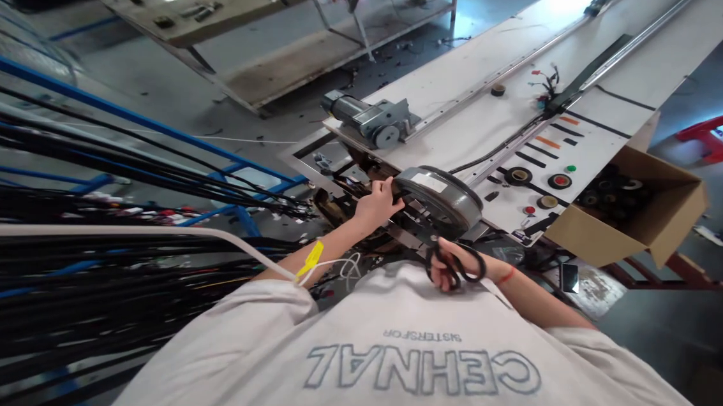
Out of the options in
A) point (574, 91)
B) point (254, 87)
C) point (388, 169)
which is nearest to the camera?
point (574, 91)

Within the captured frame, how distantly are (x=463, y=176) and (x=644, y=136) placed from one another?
3.258 ft

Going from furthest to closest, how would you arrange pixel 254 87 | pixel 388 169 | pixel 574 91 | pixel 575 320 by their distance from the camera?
1. pixel 254 87
2. pixel 388 169
3. pixel 574 91
4. pixel 575 320

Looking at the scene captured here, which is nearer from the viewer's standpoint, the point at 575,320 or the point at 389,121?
the point at 575,320

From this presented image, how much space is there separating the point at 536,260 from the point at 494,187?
118.3 cm

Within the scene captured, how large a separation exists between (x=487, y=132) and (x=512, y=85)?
11.08 inches

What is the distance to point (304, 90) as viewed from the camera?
2.10m

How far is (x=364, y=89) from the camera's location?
210.7cm

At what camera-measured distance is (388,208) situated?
41.6 centimetres

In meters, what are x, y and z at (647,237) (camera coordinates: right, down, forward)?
(1.191, 0.203, 0.511)

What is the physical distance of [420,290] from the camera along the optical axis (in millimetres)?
320

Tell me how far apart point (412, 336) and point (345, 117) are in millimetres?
682

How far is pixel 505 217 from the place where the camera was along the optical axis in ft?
1.46

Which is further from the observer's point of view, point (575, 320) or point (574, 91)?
point (574, 91)

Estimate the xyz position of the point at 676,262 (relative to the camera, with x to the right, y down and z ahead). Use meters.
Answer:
(1.320, 0.351, 0.470)

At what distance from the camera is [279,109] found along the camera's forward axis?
2163 millimetres

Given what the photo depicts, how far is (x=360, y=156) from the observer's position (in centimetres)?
87.2

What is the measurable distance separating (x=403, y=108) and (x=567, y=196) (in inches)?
22.78

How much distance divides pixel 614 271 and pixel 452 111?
128.2 centimetres

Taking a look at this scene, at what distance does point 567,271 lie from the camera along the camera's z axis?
744 mm

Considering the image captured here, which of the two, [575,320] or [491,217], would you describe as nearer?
[575,320]

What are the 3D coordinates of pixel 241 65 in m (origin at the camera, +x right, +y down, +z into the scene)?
(-0.880, -1.431, 2.008)

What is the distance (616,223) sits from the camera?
0.57 meters
